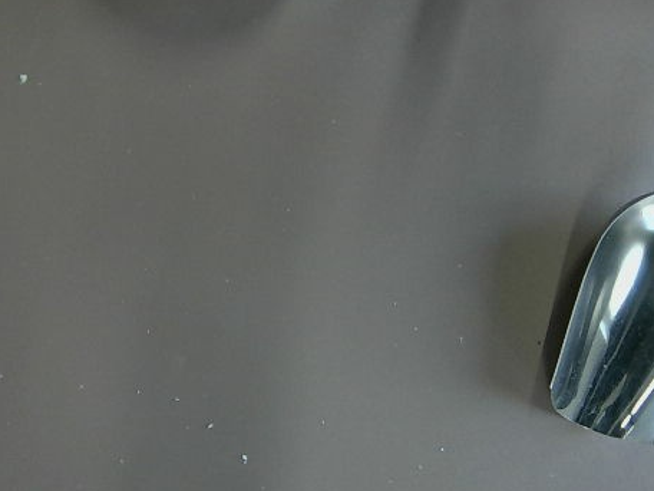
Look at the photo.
[request] Please tell me the depth of point (178,384) as seen from the camera.
[reply] 38.8 cm
[request] From where this photo was taken, how far away is point (60,117)?
[reply] 38.9 cm
[request] Give the depth of point (151,442) relative to the camera.
[reply] 38.8 cm
[request] how far is point (234,478) from point (177,407) in real life
[reply] 5.2 cm
[request] Judging from the image, how far is point (60,117) from point (178,384)?
[reply] 17.0 cm
[request] At what distance from the camera does point (177,407) appear?
[reply] 38.8 cm
[request] What's the distance to point (13,208) from the camera position?
[reply] 38.9 cm
